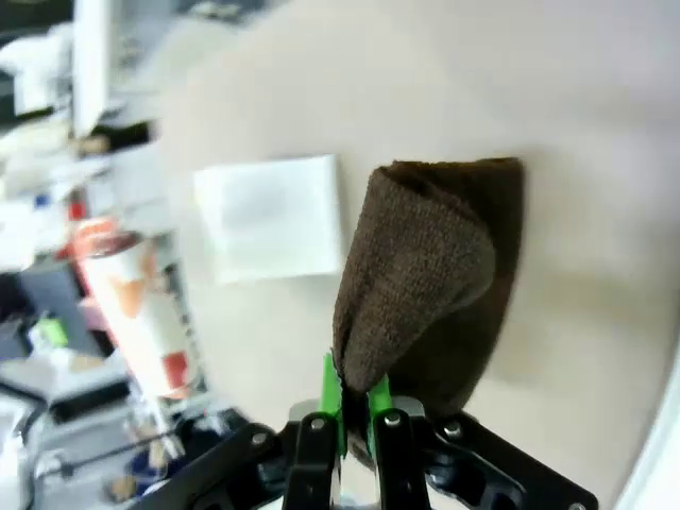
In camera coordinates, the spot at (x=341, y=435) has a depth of 106 millimetres.
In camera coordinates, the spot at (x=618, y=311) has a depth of 187 millimetres.
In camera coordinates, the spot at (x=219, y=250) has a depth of 348 millimetres.
